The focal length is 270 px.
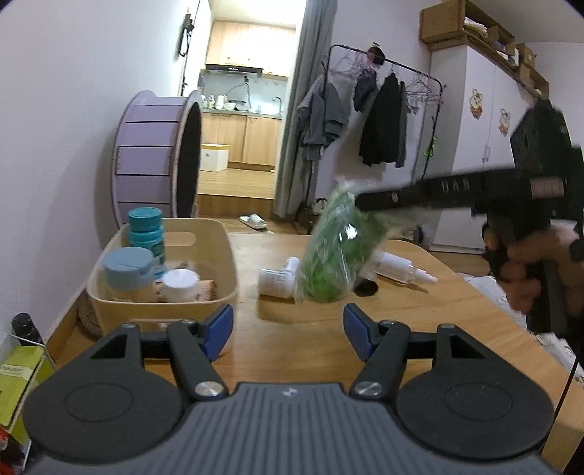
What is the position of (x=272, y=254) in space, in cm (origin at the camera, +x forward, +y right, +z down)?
(45.6, -2.8, 1.5)

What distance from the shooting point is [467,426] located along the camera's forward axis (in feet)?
0.125

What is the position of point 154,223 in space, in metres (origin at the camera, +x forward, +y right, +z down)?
(0.296, -0.161, -0.026)

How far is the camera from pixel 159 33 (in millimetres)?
1178

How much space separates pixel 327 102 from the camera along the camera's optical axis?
66.06 inches

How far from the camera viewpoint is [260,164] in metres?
3.491

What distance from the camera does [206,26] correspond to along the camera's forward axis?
248.3 cm

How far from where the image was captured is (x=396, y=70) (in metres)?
1.749

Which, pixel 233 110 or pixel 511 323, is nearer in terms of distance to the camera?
pixel 511 323

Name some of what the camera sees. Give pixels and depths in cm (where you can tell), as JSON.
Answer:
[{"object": "bin", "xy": [219, 263]}, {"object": "bag", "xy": [334, 252], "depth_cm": 21.0}, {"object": "table", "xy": [310, 339], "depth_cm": 27.5}]

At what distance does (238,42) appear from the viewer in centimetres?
295.9

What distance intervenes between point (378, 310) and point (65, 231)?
1012 millimetres

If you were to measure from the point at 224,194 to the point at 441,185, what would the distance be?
2.176 meters

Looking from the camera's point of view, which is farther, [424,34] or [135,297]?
[424,34]

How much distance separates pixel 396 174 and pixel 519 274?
2.292m

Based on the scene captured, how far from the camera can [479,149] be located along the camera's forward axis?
1.770 meters

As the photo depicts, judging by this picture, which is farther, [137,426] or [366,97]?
[366,97]

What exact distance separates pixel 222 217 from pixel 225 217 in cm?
3.4
